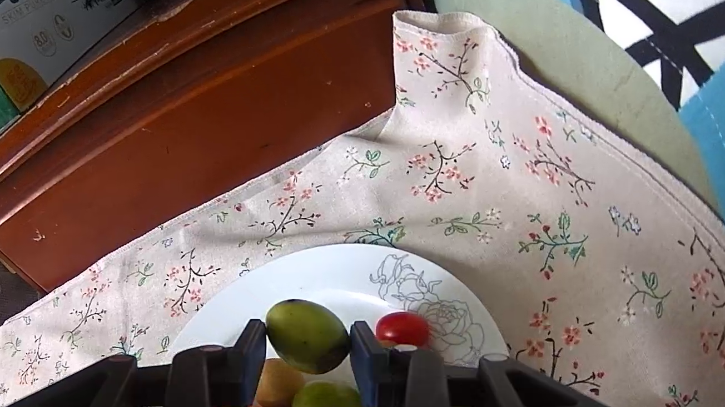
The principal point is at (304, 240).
### What is the position of the green plum in m, measured from the camera along the axes x forward, y right, z down?
[0.133, 0.001, 0.034]

